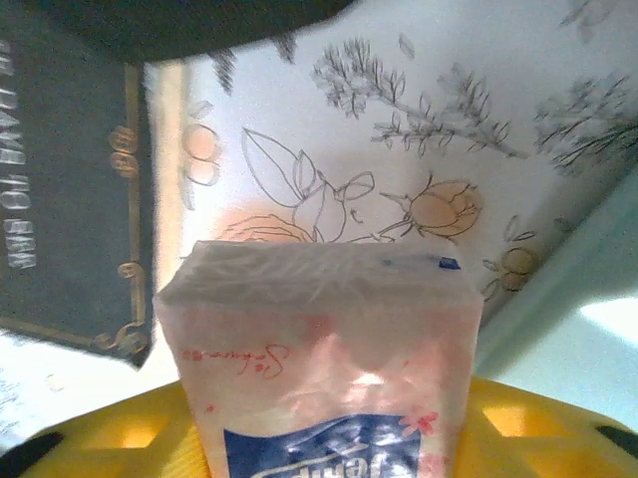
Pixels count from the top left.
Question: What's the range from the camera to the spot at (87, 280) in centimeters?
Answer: 12.1

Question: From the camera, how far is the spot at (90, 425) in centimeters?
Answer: 6.6

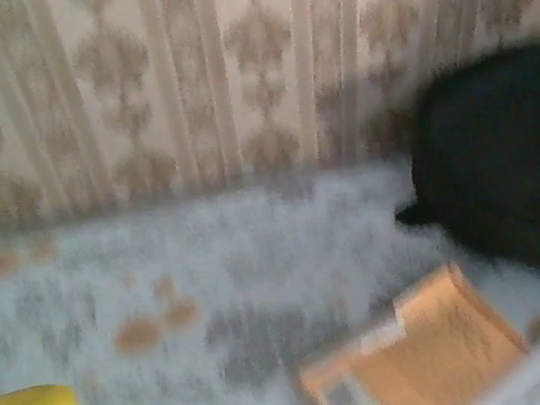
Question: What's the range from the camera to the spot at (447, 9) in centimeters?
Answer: 60.3

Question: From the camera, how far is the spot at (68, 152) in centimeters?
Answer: 62.9

